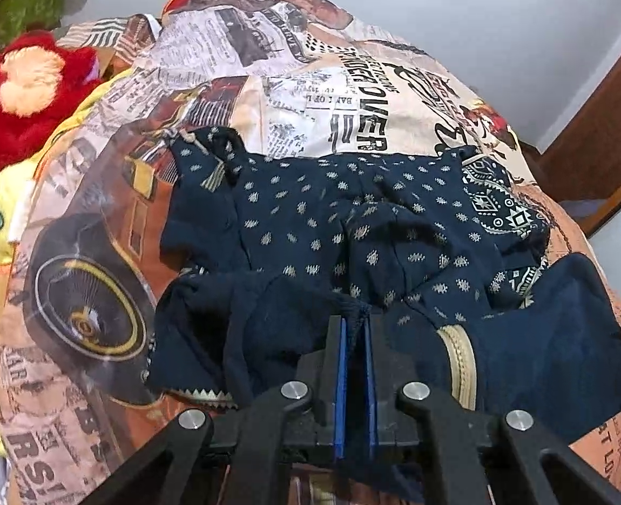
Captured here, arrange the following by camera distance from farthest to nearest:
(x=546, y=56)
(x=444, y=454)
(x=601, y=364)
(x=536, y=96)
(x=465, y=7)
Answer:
(x=536, y=96) > (x=546, y=56) > (x=465, y=7) > (x=601, y=364) > (x=444, y=454)

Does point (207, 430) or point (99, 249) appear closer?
point (207, 430)

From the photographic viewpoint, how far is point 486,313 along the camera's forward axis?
23.0 cm

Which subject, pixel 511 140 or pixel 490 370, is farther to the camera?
pixel 511 140

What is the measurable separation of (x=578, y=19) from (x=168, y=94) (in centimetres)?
220.6

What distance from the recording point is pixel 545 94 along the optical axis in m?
1.608

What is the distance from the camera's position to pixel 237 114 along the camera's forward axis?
39.8 centimetres

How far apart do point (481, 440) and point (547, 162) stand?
101.59 inches

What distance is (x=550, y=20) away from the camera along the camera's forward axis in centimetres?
115.0

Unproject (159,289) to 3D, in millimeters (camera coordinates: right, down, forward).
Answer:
(-129, 32, 261)

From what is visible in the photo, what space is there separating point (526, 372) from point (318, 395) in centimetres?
15.7

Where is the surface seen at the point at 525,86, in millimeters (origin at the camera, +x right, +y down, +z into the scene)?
(1309, -1050, 1566)

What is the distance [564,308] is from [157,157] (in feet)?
1.302

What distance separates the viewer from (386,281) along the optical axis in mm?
232

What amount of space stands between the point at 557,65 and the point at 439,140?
1.914 m

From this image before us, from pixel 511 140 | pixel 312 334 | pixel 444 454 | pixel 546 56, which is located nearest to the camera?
pixel 444 454

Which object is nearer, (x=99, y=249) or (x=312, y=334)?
(x=312, y=334)

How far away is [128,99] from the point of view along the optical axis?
13.74 inches

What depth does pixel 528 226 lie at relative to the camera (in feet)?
1.040

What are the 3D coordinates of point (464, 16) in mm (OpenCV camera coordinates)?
(732, -1195, 1227)

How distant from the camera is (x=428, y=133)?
44.9cm

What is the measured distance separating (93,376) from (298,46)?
0.618 meters

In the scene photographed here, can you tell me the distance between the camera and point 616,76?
122.4cm
